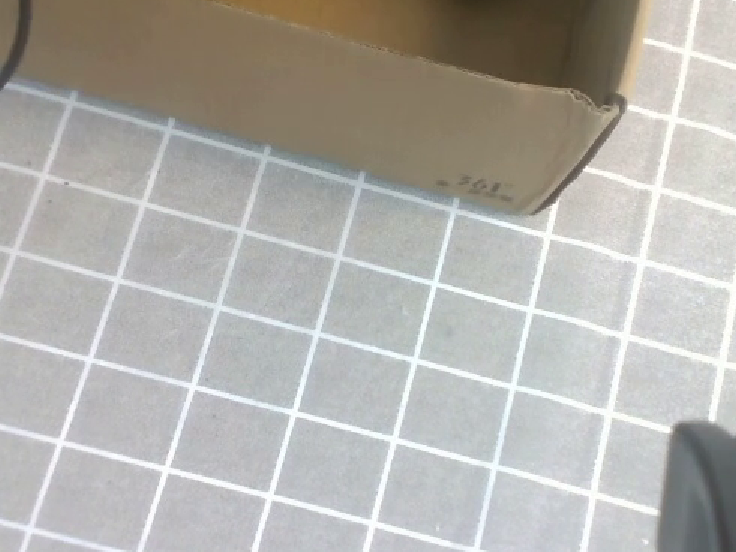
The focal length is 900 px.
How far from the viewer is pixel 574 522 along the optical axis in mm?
409

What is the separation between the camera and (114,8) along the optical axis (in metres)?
0.34

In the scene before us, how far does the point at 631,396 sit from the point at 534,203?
0.10 metres

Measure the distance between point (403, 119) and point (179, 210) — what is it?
13.0 cm

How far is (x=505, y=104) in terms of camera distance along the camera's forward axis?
33.1cm

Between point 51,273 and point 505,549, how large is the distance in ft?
0.80

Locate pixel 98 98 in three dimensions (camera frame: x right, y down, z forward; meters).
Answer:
(-0.130, -0.085, 0.445)

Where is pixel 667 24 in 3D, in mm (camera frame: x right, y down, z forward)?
(157, -131, 480)

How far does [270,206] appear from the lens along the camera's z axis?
439mm

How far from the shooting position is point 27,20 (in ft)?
1.20

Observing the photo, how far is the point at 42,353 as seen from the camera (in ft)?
1.35

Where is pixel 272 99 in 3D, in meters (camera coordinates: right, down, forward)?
(-0.040, -0.073, 0.380)

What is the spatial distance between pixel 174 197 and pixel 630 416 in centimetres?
24.1

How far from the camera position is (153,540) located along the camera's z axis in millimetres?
395

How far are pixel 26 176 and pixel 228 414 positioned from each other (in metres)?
0.15

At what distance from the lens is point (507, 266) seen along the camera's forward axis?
43.9 centimetres

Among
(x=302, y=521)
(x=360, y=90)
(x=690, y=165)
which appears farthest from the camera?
(x=690, y=165)

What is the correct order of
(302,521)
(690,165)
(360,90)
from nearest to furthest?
(360,90) → (302,521) → (690,165)

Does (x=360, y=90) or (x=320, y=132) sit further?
(x=320, y=132)

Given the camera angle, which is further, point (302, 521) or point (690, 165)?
point (690, 165)

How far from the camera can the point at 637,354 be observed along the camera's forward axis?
432 millimetres

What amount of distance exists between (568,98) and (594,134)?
2.6 cm

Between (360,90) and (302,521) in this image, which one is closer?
(360,90)
